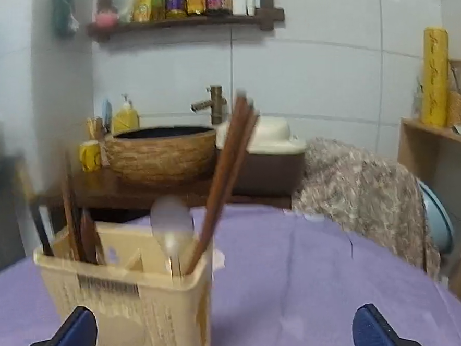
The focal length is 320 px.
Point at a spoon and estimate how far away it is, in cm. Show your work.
Pixel: (172, 227)
Edges: (157, 242), (193, 226)
Size in pixels = sqrt((193 - 157)^2 + (242 - 226)^2) = 39 px
Actual size ≈ 3.2 cm
Distance = focal length * actual size / size in pixels = 320 * 3.2 / 39 = 26.3 cm
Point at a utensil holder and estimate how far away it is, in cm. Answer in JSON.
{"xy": [152, 317], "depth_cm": 22.0}
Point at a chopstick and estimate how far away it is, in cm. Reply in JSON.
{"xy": [245, 116], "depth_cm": 22.1}
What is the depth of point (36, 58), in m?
0.81
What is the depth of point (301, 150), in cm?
76.4
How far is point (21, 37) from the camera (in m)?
0.76
